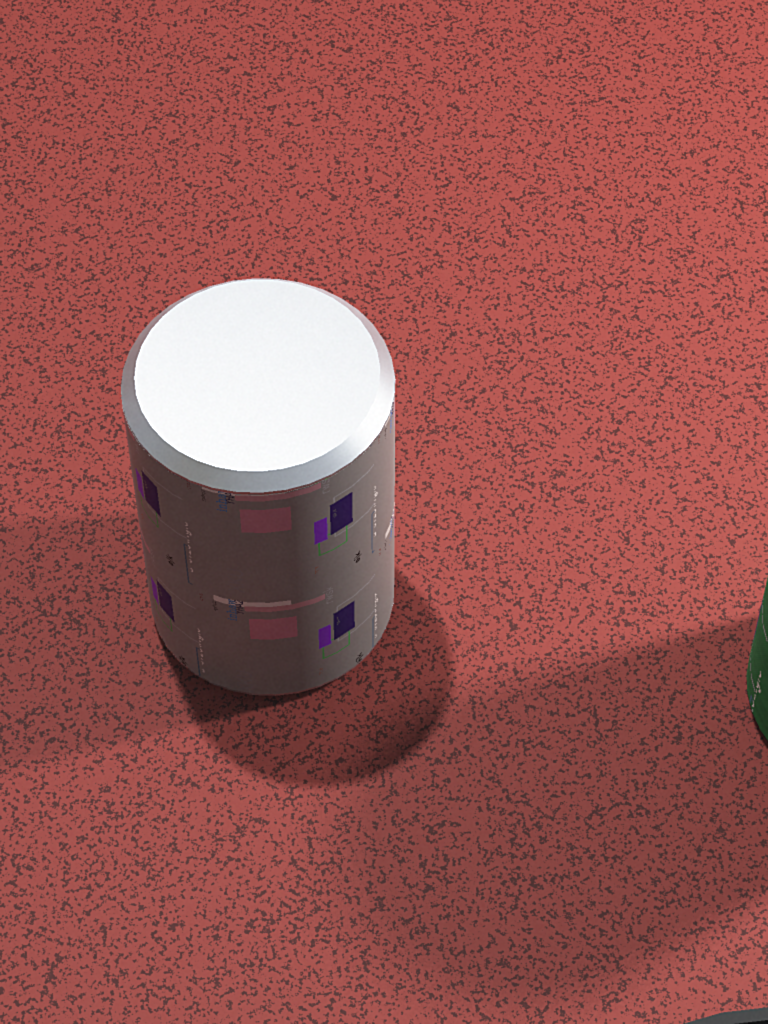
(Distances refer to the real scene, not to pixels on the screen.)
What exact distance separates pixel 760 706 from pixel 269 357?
0.583 feet

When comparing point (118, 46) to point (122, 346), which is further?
point (118, 46)

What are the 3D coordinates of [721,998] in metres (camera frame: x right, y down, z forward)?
(0.093, 0.133, 0.664)

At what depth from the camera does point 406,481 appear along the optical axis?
76.7 cm

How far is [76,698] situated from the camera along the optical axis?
0.72 m

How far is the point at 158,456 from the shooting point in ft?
2.10

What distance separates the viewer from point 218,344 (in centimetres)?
65.7

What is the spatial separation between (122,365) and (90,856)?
0.589ft

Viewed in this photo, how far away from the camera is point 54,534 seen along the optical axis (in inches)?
29.72

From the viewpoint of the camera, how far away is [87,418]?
78.2 cm

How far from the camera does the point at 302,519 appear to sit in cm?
64.7

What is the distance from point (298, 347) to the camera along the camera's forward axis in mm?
656

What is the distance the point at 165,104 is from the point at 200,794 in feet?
0.92

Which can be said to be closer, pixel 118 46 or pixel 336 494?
pixel 336 494

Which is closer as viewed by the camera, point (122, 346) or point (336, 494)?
point (336, 494)

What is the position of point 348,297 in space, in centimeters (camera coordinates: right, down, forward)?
(-1.2, -7.2, 81.1)

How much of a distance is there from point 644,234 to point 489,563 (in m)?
0.15

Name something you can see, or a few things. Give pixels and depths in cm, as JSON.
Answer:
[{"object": "can", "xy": [264, 482], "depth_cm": 63.3}]
